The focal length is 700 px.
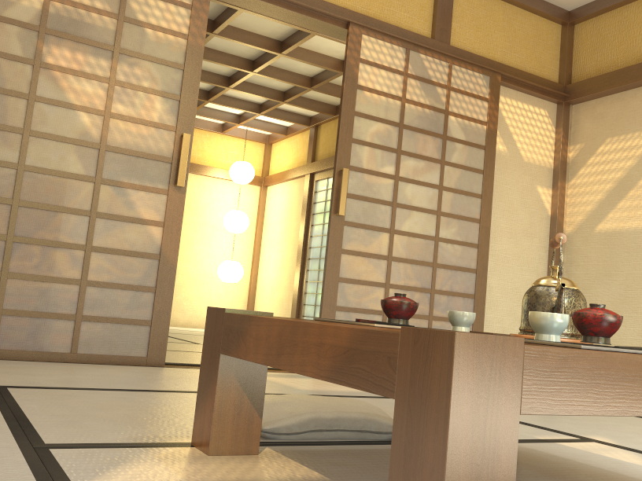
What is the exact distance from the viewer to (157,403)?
2.44 meters

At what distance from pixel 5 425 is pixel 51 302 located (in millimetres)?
1849

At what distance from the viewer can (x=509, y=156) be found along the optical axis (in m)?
5.28

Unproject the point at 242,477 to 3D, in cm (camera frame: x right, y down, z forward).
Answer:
(-16, 50, 149)

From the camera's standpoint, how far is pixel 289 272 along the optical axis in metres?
9.63

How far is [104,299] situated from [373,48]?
92.4 inches

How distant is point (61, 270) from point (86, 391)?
46.6 inches

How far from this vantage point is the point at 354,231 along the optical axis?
4.46 metres

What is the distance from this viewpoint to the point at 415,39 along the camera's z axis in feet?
15.8

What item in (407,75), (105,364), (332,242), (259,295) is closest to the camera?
(105,364)

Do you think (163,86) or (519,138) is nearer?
(163,86)

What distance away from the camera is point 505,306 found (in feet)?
17.0

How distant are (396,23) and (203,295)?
20.6 ft

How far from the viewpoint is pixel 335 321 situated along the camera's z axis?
1.77 meters

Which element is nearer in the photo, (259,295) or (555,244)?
(555,244)

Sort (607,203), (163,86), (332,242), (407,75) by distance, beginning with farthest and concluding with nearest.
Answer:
(607,203)
(407,75)
(332,242)
(163,86)

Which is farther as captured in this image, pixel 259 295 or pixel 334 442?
pixel 259 295

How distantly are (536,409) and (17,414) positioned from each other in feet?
5.07

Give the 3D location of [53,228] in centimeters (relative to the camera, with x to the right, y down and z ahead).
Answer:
(-136, -6, 361)

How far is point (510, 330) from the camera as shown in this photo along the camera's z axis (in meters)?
5.19

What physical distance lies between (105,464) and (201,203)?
29.3 feet

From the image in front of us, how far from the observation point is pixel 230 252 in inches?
411

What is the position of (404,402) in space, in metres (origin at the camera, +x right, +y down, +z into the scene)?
(0.12, 0.24, 1.03)
